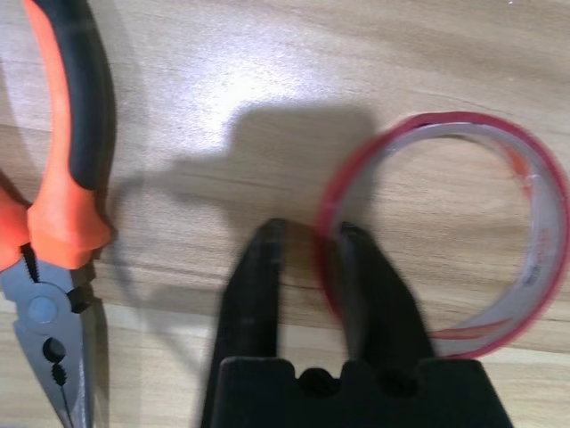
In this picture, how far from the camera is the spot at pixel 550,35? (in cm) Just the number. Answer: 12.3
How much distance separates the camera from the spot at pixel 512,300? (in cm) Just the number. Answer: 13.6
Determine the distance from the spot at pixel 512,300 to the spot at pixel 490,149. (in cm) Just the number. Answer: 5.9
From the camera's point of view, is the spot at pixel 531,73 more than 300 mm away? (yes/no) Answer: no
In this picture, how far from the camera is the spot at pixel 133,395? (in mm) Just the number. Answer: 133
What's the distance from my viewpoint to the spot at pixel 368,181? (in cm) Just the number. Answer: 12.6
